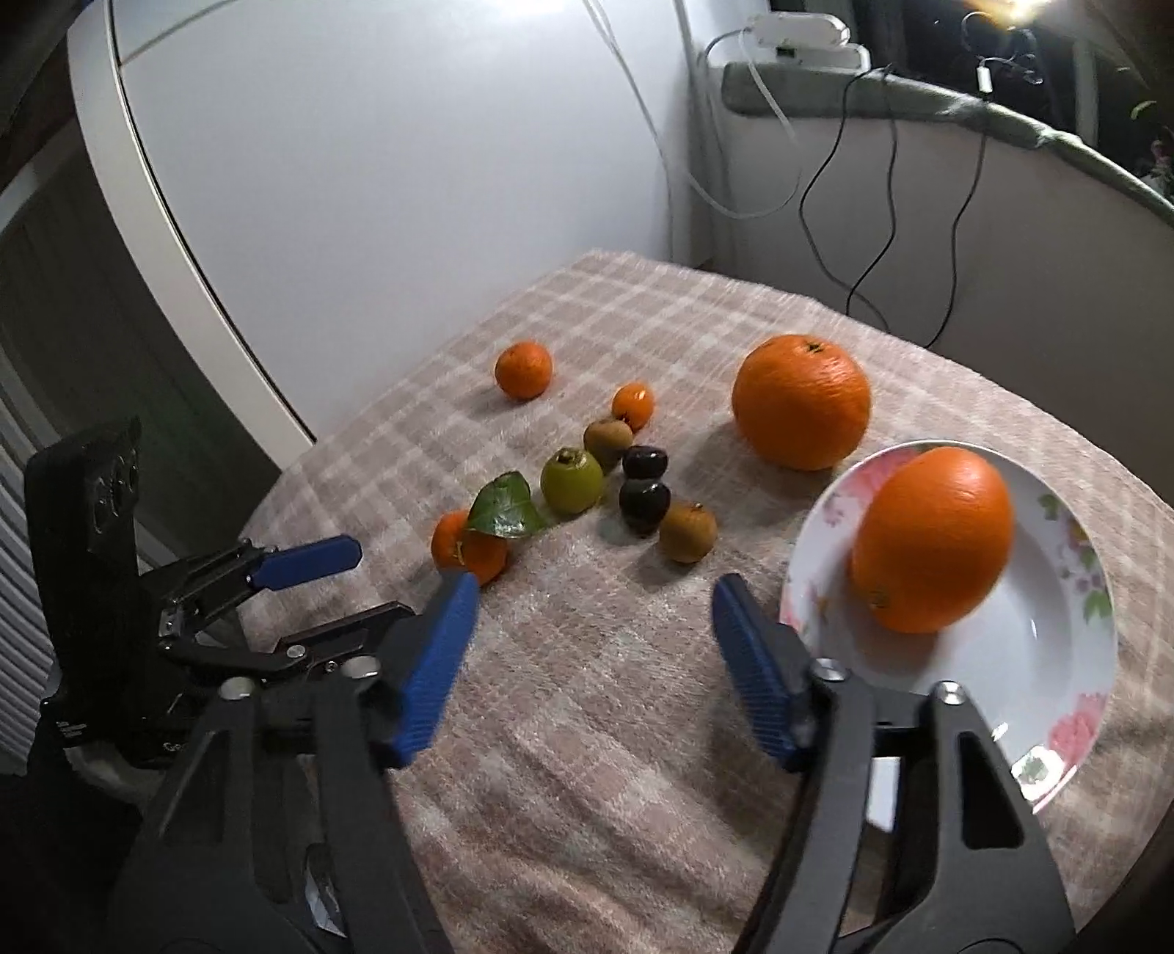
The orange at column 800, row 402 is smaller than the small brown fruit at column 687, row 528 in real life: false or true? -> False
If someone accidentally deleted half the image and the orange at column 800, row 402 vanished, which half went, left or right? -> Right
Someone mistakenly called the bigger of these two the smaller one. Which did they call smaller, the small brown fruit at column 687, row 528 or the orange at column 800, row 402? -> The orange
